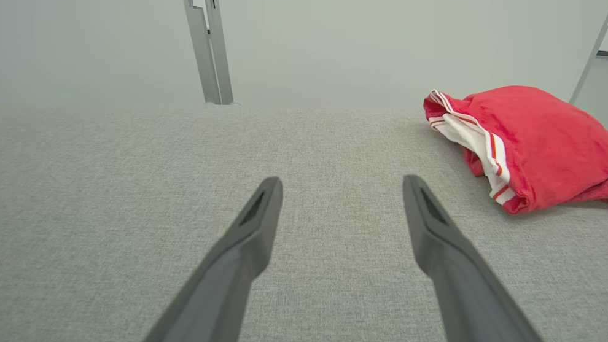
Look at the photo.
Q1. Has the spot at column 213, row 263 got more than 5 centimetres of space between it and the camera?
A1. Yes.

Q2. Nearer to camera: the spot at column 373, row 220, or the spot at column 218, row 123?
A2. The spot at column 373, row 220.

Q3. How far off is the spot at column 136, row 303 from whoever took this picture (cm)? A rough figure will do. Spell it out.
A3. Twenty-one centimetres.

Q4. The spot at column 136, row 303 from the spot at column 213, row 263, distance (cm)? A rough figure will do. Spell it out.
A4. Seventeen centimetres.

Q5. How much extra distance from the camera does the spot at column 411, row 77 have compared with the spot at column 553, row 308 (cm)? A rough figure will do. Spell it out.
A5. Fifty-eight centimetres.

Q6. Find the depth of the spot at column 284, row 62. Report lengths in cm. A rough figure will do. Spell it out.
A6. Seventy-seven centimetres.

